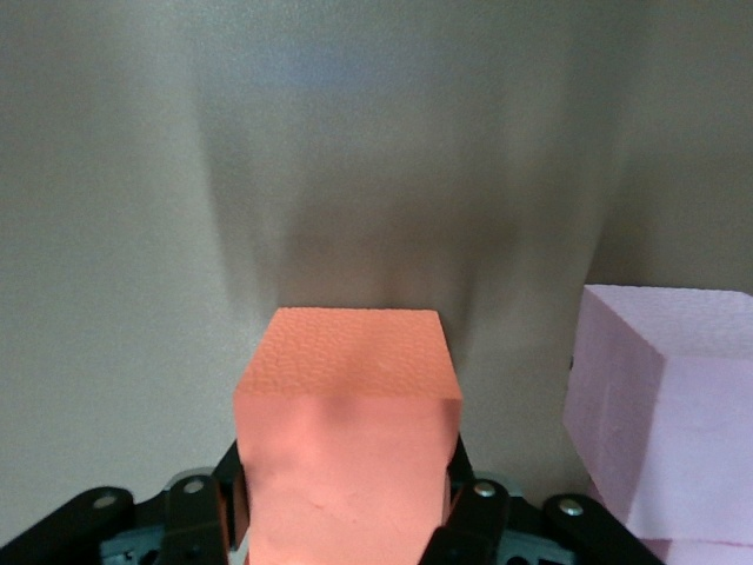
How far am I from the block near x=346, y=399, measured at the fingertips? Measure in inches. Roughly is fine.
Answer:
2
